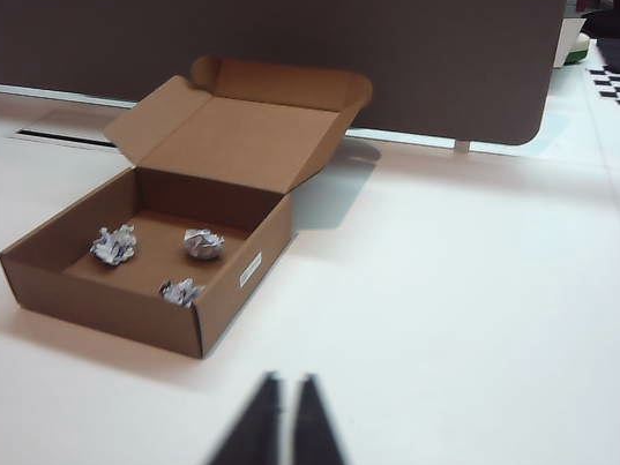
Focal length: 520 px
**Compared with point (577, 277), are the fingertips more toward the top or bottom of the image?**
The fingertips are closer to the bottom edge than point (577, 277).

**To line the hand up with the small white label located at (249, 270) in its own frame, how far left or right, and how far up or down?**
Move 3.4 inches to the left and 9.6 inches down.

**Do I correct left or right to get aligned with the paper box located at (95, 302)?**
Left!

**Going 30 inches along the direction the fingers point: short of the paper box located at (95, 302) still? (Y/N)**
N

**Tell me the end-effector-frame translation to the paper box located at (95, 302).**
The hand-frame displacement from the fingertips to the paper box located at (95, 302) is 8.3 inches to the left, 9.4 inches down and 10.7 inches forward.

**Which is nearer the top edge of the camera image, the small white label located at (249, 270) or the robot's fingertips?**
The small white label located at (249, 270) is nearer the top of the camera image than the robot's fingertips.

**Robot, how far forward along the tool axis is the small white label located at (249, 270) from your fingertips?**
Estimated 12.7 inches.

